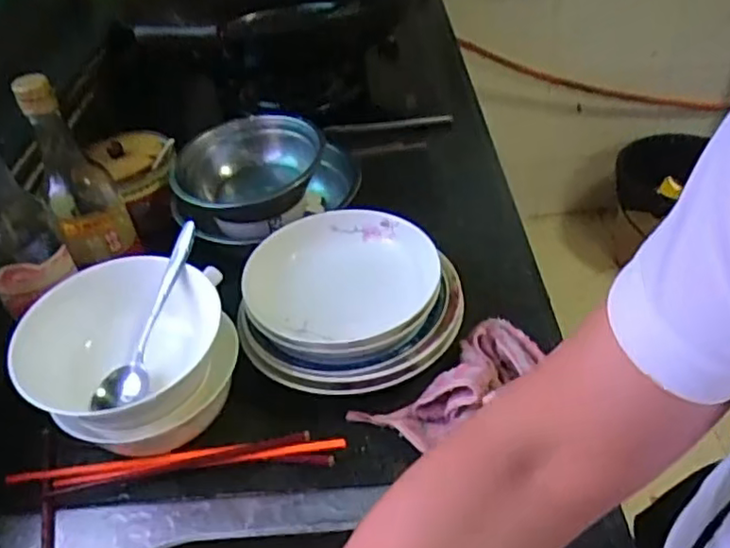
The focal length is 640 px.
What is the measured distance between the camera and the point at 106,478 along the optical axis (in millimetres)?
519

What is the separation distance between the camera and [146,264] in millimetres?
547

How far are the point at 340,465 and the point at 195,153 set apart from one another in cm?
41.1

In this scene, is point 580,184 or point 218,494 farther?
point 580,184

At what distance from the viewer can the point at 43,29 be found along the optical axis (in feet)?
3.700

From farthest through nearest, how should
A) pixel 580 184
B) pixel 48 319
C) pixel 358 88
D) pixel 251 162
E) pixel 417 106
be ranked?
pixel 580 184 > pixel 417 106 > pixel 358 88 > pixel 251 162 > pixel 48 319

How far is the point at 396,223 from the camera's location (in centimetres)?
63.6

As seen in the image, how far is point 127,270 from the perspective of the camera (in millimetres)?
544

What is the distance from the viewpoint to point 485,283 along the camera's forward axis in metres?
0.669

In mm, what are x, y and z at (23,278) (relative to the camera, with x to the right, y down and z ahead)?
(-286, 3, 534)

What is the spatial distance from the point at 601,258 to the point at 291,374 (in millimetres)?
1513

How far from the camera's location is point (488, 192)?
85.3cm

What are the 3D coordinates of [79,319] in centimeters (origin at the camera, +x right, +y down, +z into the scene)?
(-23.2, 3.7, 52.0)

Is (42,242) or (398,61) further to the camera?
(398,61)

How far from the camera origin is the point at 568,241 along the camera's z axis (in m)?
1.953

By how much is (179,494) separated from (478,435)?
30.0 cm

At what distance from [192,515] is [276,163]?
1.387 ft

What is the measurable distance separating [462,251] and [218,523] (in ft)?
1.254

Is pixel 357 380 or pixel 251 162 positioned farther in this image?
pixel 251 162

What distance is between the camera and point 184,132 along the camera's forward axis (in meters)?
1.226

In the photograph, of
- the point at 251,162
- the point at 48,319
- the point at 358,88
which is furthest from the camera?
the point at 358,88

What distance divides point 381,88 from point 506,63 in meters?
0.955

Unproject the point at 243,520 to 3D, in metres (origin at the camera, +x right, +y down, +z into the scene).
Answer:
(-0.094, 0.190, 0.497)
